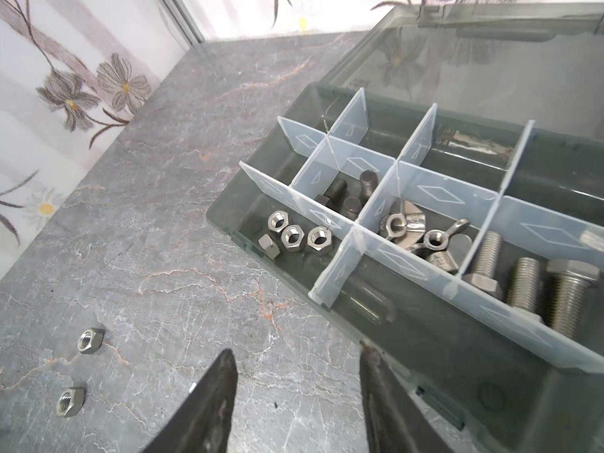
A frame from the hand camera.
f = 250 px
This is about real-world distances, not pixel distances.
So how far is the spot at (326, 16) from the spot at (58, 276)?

Somewhere around 23.6 inches.

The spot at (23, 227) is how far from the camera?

I'd say 18.8 inches.

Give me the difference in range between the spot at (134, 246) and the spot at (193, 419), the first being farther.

Approximately 11.6 inches.

